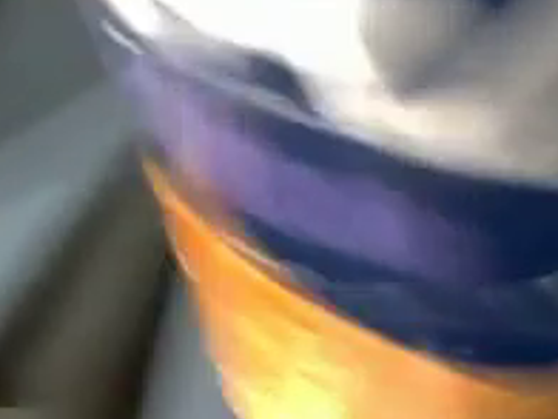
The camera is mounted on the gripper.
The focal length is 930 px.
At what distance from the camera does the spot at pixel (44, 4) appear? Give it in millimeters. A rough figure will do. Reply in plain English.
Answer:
In this image, the depth of the spot at pixel (44, 4) is roughly 248 mm.
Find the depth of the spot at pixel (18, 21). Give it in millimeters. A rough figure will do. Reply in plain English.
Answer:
From the viewpoint of this photo, the spot at pixel (18, 21) is 246 mm away.
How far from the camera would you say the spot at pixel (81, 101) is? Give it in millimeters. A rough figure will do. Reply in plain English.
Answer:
The spot at pixel (81, 101) lies at roughly 224 mm from the camera.
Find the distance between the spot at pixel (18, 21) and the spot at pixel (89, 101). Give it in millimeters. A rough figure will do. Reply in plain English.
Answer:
The vector from the spot at pixel (18, 21) to the spot at pixel (89, 101) has a length of 38 mm.
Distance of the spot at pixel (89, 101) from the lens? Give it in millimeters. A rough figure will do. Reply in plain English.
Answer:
The camera is separated from the spot at pixel (89, 101) by 224 mm.
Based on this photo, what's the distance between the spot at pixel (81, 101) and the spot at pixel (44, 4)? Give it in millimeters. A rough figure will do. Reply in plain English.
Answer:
distance from the spot at pixel (81, 101) to the spot at pixel (44, 4) is roughly 39 mm
